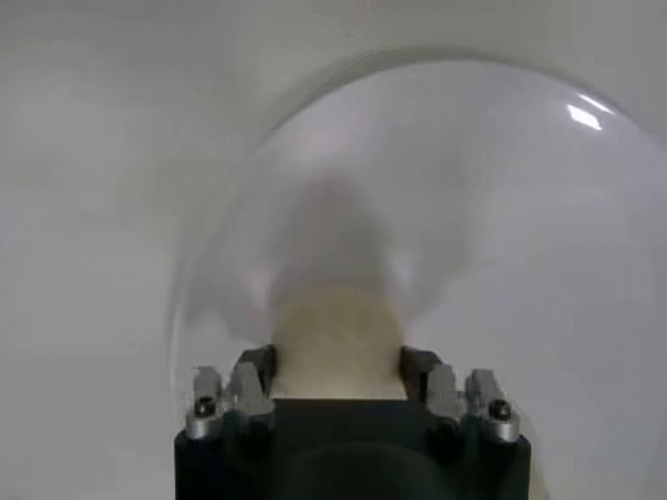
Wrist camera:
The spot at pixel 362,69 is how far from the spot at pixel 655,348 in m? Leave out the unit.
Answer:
0.238
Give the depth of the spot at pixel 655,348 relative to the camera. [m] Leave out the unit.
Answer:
0.270
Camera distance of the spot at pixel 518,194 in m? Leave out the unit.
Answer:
0.262
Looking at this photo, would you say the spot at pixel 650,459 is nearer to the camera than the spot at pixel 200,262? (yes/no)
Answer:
No
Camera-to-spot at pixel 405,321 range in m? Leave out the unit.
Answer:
0.252
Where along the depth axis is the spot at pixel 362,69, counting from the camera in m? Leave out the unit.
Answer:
0.264
